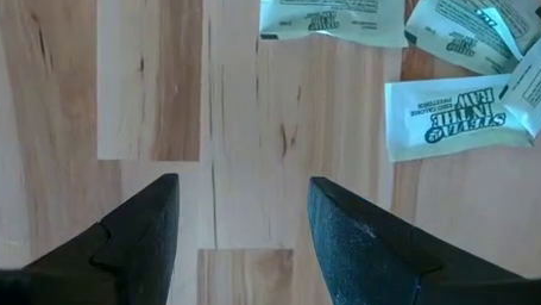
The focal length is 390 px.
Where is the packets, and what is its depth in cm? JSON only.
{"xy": [331, 5], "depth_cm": 16.4}
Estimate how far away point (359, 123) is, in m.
0.17
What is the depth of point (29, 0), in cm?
16.0
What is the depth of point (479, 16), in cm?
16.7
